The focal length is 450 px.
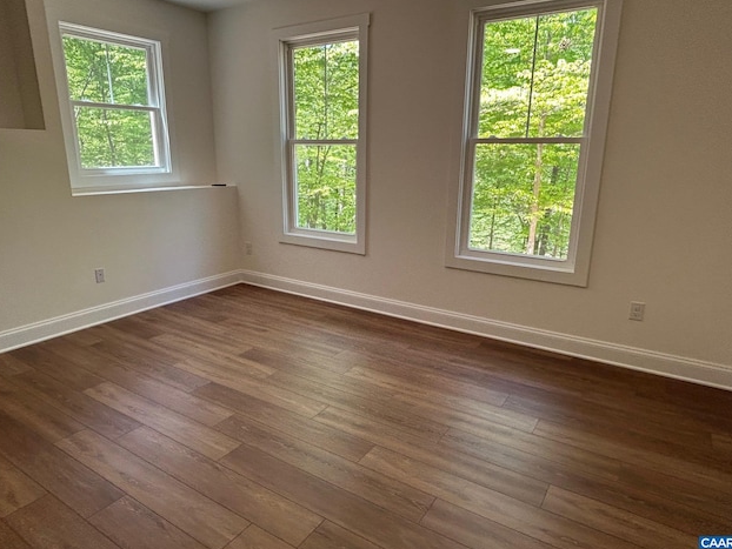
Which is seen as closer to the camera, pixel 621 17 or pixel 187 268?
pixel 621 17

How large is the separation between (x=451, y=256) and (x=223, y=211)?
2.39m

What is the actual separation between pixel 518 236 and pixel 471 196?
1.48ft

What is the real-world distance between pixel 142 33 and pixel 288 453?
12.1 feet

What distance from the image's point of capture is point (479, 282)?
3.39m

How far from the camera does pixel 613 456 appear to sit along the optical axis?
6.75 feet

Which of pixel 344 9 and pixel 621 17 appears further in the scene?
pixel 344 9

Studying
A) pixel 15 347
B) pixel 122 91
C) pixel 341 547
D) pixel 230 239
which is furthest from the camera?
pixel 230 239

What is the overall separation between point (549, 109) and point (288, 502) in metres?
2.77

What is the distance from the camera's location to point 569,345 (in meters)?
3.13

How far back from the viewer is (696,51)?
247 cm

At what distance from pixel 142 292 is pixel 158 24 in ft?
7.69

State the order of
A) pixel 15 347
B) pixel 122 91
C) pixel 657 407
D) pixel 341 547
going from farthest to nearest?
1. pixel 122 91
2. pixel 15 347
3. pixel 657 407
4. pixel 341 547

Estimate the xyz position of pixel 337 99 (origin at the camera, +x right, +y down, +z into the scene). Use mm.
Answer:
(-246, -1494, 3827)

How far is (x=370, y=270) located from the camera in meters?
3.89

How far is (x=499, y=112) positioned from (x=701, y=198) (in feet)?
4.37

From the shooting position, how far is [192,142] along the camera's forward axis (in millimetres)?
4372

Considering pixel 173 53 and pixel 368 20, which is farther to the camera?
pixel 173 53

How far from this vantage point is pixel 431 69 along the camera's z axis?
3.24 metres

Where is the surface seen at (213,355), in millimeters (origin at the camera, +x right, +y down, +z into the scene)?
(-1033, 550, 3042)

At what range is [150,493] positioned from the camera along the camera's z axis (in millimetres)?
1793

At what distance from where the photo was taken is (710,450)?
211 centimetres

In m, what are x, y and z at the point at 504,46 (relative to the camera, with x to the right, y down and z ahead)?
(0.93, -1.54, 3.04)
